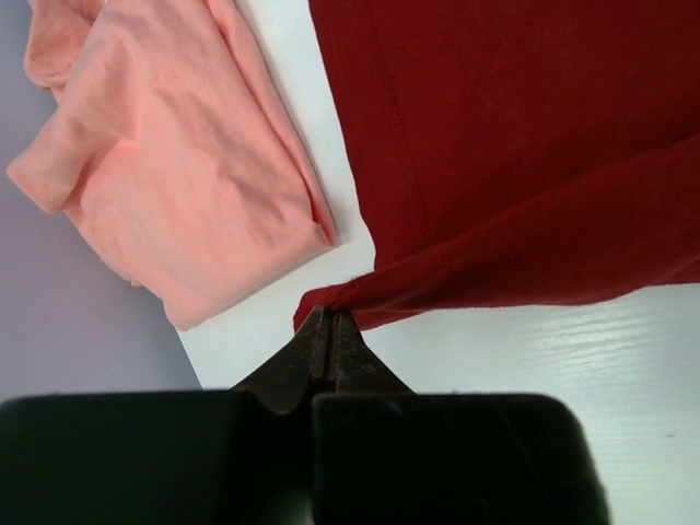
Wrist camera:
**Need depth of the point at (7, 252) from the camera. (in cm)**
roughly 36.2 cm

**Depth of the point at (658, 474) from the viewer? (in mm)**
roughly 177 mm

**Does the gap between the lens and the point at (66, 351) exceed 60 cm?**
no

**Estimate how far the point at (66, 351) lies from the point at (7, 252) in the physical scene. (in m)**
roughly 0.098 m

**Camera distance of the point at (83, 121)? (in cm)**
roughly 28.1 cm

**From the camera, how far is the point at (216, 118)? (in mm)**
roughly 242 mm

